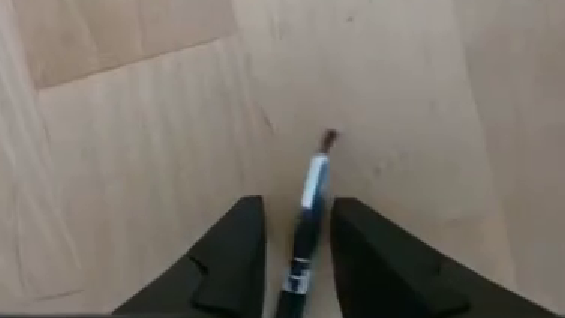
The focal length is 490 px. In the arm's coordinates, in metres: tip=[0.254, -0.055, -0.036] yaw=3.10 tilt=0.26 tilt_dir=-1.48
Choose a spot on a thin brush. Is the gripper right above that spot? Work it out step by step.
Thin brush: at (300, 240)
Going straight down, the gripper lands at: (295, 216)
Offset right in the picture: about 0.000 m
Offset up in the picture: about 0.002 m
Picture right, in the arm's axes = (cos(yaw), sin(yaw)) = (cos(3.10), sin(3.10)) = (-0.999, 0.042)
Picture up, in the arm's axes = (-sin(yaw), cos(yaw)) = (-0.042, -0.999)
Move = offset right * picture right + offset up * picture up = 0.000 * (-0.999, 0.042) + 0.002 * (-0.042, -0.999) = (0.000, -0.002) m
Target = tip + move = (0.254, -0.055) + (0.000, -0.002) = (0.254, -0.057) m
Distance to move = sqrt(0.000^2 + (-0.002)^2) = 0.002 m
Lined up (within 0.02 m)? 0.002 < 0.02, so yes
